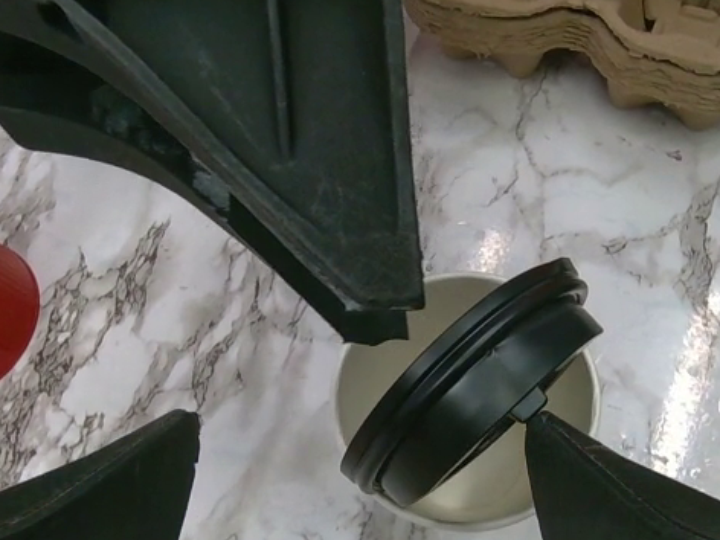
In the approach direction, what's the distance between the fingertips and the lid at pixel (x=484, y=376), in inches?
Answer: 0.4 in.
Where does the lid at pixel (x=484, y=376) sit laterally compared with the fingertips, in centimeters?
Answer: Right by 3.1 cm.
